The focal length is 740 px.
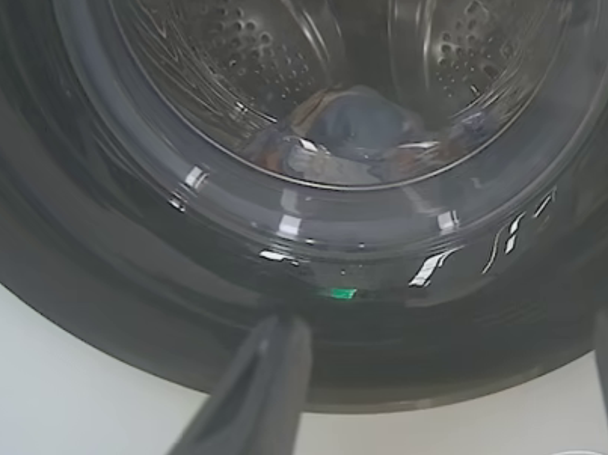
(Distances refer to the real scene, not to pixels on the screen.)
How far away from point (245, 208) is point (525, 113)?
0.564 ft

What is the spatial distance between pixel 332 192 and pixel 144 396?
182 mm

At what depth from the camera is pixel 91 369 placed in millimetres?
494

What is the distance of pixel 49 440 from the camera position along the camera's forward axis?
1.726 ft

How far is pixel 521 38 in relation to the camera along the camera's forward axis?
0.384 meters

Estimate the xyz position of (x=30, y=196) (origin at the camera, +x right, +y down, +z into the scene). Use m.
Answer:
(-0.133, -0.016, 0.404)

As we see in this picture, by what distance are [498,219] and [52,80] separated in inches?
9.66

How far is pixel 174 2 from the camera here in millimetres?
405

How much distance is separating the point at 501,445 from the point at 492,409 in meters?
0.038

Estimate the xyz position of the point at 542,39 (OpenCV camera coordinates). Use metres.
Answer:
(0.128, -0.102, 0.380)

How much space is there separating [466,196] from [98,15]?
0.222 meters

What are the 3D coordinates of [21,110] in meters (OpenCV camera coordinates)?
(-0.133, -0.057, 0.391)

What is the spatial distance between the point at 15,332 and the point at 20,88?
161 mm

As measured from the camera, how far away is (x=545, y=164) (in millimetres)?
404

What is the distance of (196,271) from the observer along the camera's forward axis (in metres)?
0.429

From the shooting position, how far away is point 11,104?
1.275 ft

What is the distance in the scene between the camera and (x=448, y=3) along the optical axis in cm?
38.4

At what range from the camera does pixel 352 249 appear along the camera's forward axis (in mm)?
436
